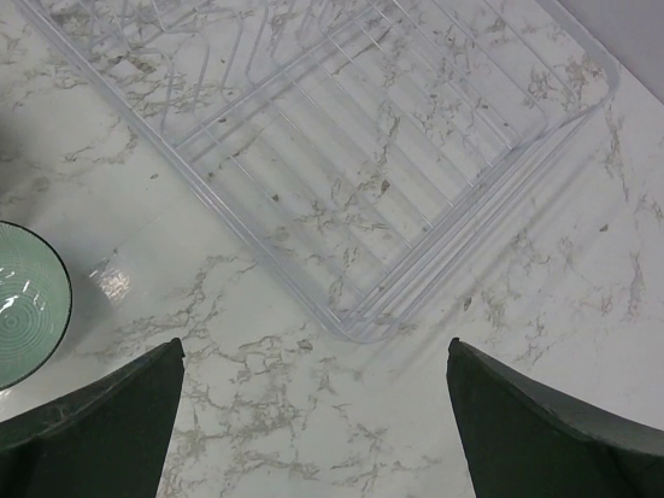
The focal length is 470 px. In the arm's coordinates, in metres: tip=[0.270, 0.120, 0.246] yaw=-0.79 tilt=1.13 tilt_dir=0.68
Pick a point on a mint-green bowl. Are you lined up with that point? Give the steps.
Mint-green bowl: pixel (4, 289)
Spot straight below the gripper: (258, 390)
Offset right in the image ≈ -0.182 m
Offset up in the image ≈ 0.068 m
Image right, in the arm's axes = (cos(yaw), sin(yaw)) = (cos(-0.79), sin(-0.79)) = (0.704, -0.710)
Image up, in the arm's axes = (-sin(yaw), cos(yaw)) = (0.710, 0.704)
Move = offset right × image right + offset up × image up = -0.182 × (0.704, -0.710) + 0.068 × (0.710, 0.704) = (-0.080, 0.177) m
Goal = tip + move = (0.270, 0.120) + (-0.080, 0.177) = (0.190, 0.297) m
Length of the move = √((-0.080)² + 0.177²) = 0.194 m
Lined up (within 0.02 m)? 0.194 ≥ 0.02, so no
